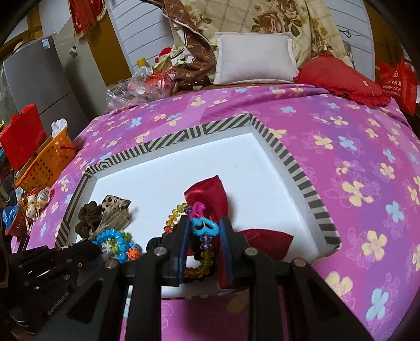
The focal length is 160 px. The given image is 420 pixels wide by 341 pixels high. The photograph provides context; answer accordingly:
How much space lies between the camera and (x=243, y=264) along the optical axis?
0.228 ft

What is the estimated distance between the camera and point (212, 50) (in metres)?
0.657

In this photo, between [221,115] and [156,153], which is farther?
[221,115]

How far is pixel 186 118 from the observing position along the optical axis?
0.328m

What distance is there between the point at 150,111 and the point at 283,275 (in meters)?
0.579

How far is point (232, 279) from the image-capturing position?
6.3cm

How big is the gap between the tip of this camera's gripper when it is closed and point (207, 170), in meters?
0.103

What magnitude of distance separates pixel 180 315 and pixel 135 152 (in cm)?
25.0

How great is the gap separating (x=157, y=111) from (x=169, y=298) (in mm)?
507

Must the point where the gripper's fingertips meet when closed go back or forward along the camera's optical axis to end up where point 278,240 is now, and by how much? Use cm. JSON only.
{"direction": "back", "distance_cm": 1.8}

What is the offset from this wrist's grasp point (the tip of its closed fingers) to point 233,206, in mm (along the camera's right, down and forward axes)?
(32, -7, 41)

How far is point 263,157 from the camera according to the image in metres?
0.210

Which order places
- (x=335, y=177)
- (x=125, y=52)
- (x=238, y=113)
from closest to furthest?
(x=335, y=177) → (x=238, y=113) → (x=125, y=52)

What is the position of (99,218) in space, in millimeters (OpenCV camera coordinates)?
(-136, 51, 176)

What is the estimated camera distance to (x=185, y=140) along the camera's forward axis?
0.847 feet

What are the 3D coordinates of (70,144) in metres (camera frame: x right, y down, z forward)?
(-0.506, -0.134, 0.447)

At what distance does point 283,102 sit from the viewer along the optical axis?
322mm

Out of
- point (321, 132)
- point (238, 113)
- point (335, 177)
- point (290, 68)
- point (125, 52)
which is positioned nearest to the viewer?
point (335, 177)

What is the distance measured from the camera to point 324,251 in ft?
0.320

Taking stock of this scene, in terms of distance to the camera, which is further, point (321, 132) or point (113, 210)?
point (321, 132)

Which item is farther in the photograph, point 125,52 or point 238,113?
point 125,52

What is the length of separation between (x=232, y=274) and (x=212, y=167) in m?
0.169

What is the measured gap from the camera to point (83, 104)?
4.131 ft

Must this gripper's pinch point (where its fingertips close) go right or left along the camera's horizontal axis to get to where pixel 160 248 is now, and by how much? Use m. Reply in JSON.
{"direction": "left", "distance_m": 0.024}

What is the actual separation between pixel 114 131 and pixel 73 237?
1.359 ft

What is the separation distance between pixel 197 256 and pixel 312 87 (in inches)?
22.08

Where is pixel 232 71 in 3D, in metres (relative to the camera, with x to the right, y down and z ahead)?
(0.138, -0.499, 0.609)
